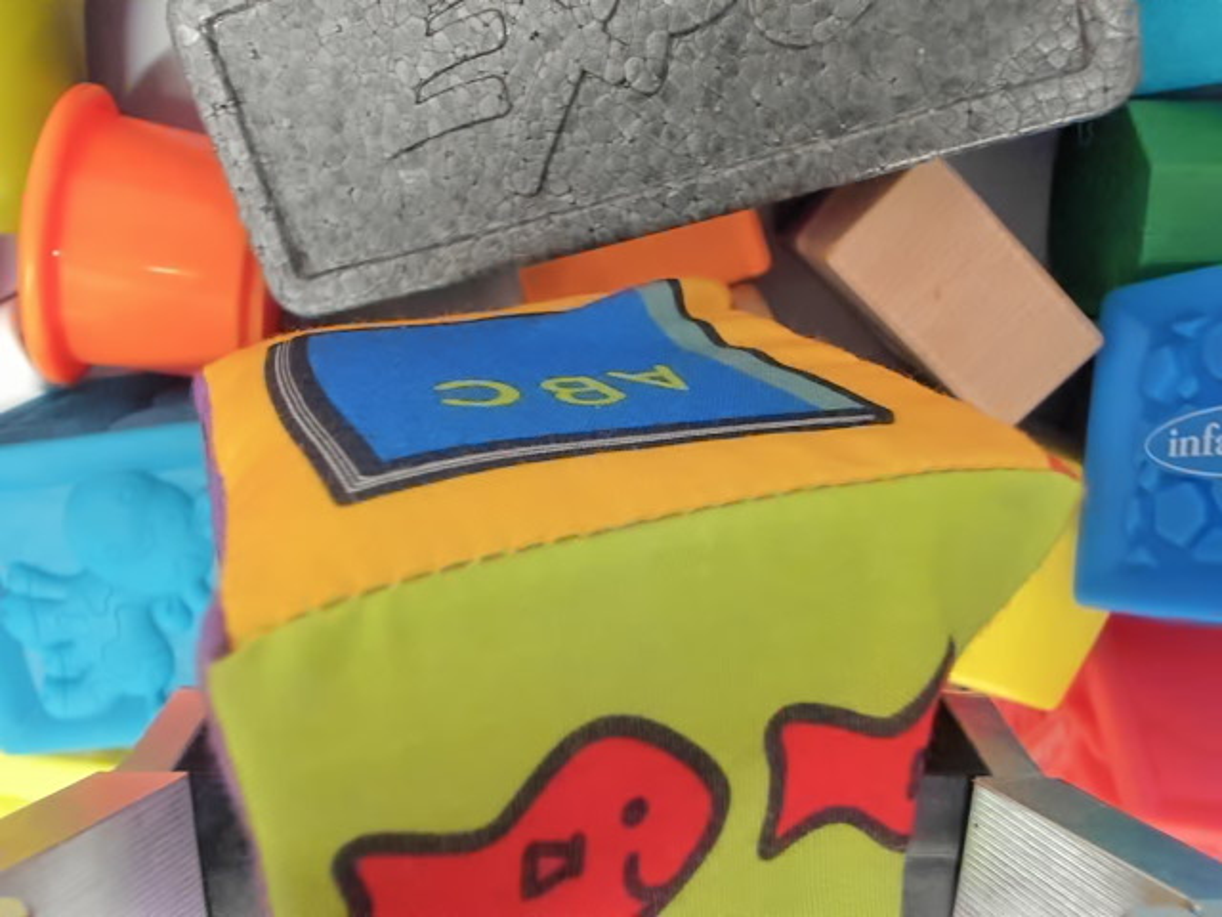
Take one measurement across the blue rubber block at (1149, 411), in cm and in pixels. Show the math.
Physical size ≈ 5.5 cm
Endpoints: (1149, 281), (1149, 616)
Size in pixels = 616 - 281 = 335 px
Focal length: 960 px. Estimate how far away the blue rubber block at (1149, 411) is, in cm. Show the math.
Depth = focal length · physical size / size in pixels = 960 · 5.5 / 335 = 15.8 cm
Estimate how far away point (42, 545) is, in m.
0.16
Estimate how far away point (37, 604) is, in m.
0.16
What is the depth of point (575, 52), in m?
0.13
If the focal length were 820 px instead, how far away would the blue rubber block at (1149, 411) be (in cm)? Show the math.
Depth = focal length · physical size / size in pixels = 820 · 5.5 / 335 = 13.5 cm
